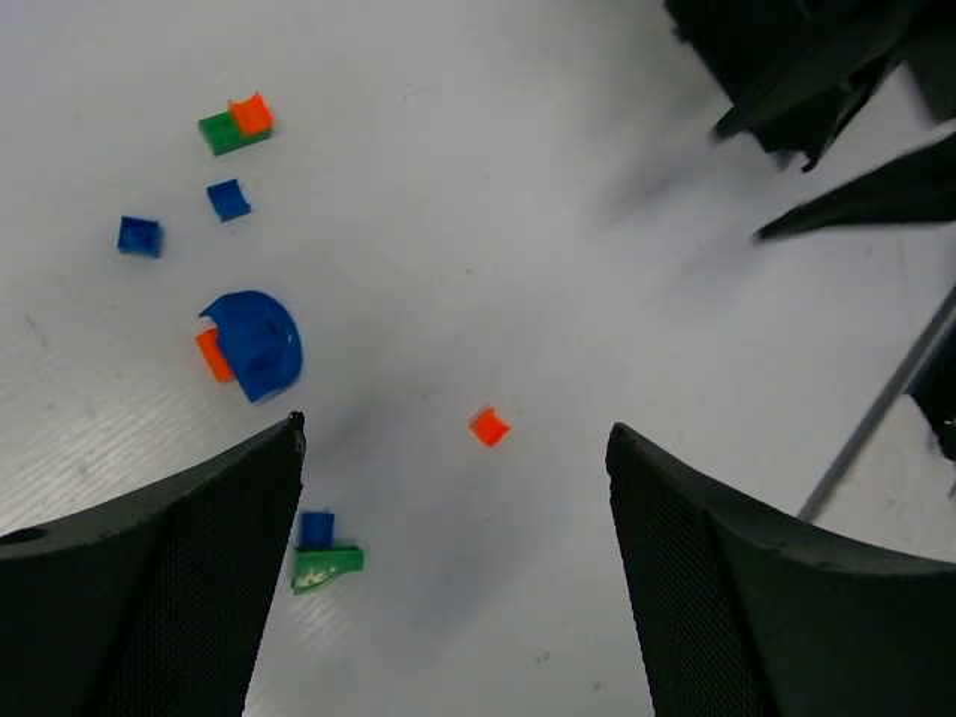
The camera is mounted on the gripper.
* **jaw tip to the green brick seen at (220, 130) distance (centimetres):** 23.0
